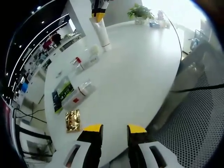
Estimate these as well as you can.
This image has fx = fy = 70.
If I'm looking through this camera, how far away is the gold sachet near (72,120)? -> 0.172 meters
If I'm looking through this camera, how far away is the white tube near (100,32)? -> 0.230 meters
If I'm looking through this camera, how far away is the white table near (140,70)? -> 0.210 meters
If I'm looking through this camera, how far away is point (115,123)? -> 0.150 meters
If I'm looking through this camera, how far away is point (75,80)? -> 0.262 meters
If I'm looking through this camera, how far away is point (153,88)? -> 0.170 meters
